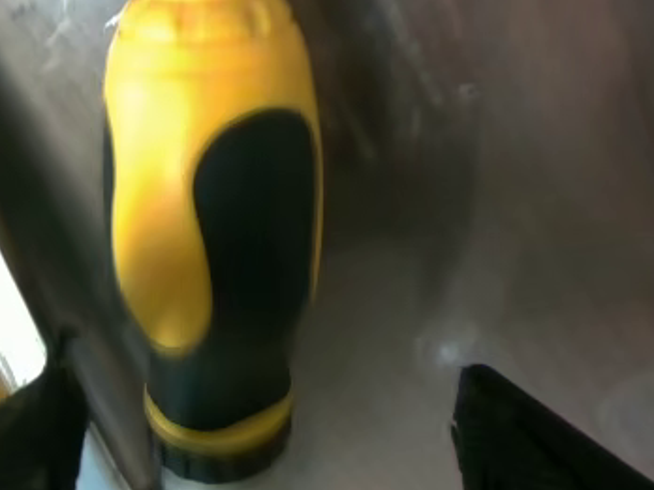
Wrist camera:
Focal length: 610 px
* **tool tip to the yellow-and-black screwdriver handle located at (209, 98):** 51 mm
